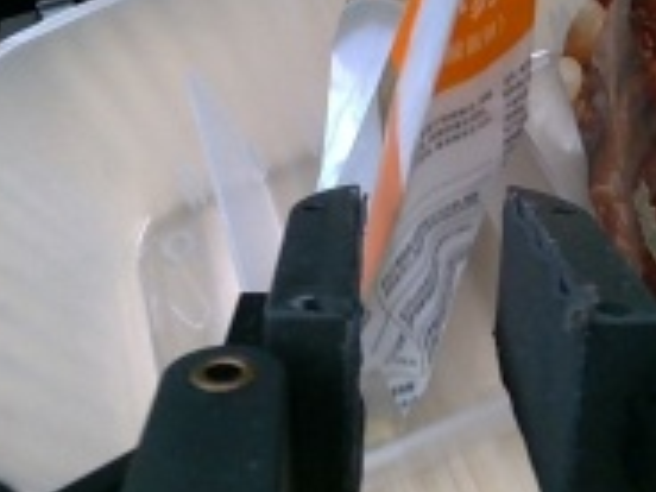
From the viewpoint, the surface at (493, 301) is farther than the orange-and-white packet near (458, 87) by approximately eight centimetres.
